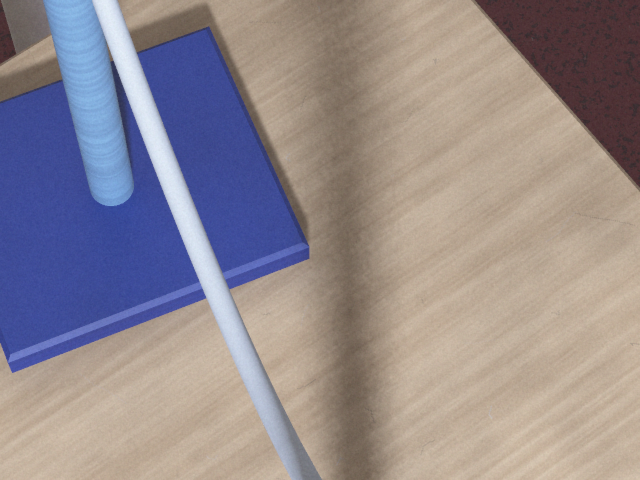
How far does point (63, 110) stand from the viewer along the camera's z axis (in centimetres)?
72.6

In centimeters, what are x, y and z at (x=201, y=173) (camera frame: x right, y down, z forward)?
(-4.4, -2.5, 71.6)

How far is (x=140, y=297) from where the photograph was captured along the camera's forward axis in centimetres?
69.6

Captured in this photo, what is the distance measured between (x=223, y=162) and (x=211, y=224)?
0.026m

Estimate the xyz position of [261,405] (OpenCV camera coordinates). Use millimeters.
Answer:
(-14, 41, 472)

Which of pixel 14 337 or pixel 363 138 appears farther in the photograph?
pixel 363 138

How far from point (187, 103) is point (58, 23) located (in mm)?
144

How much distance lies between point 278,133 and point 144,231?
7.0 centimetres

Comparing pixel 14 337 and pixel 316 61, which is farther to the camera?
pixel 316 61

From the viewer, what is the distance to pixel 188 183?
0.714 m

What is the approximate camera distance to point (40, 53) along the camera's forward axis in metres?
0.753

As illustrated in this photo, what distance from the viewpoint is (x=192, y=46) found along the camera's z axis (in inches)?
29.04

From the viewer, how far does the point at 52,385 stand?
2.291ft

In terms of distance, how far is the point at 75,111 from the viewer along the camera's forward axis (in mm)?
644

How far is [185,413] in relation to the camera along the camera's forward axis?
694 millimetres

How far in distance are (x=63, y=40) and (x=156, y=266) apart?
0.128 m

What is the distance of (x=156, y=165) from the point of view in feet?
1.626

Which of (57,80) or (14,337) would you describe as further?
(57,80)

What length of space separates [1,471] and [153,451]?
0.055 m

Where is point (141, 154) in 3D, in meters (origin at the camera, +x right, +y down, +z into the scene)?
(-0.067, -0.032, 0.719)

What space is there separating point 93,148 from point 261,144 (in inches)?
3.15
